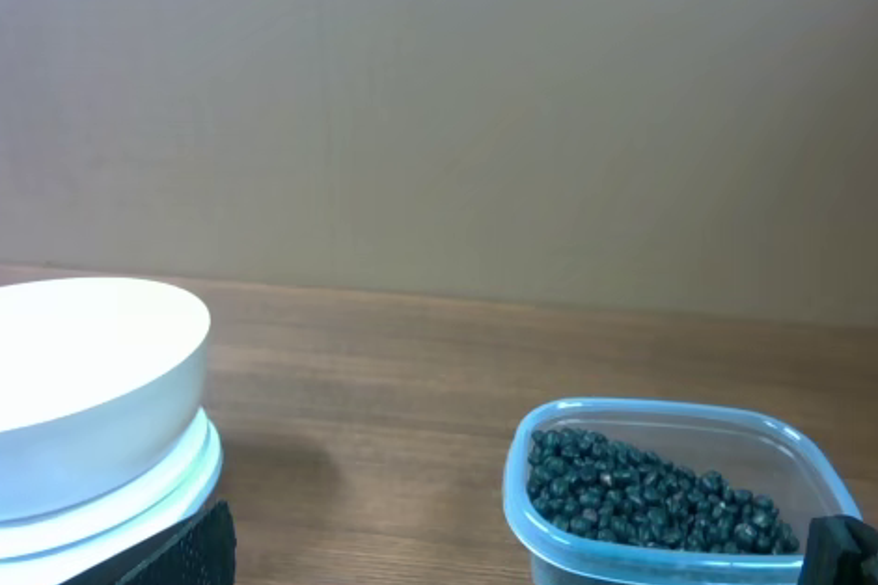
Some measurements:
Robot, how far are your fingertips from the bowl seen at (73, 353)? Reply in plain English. It measures 15.5 inches.
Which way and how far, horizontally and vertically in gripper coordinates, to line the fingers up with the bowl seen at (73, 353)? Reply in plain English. It's 11.2 inches left and 4.0 inches down in the gripper's frame.
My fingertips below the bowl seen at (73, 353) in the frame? Yes.
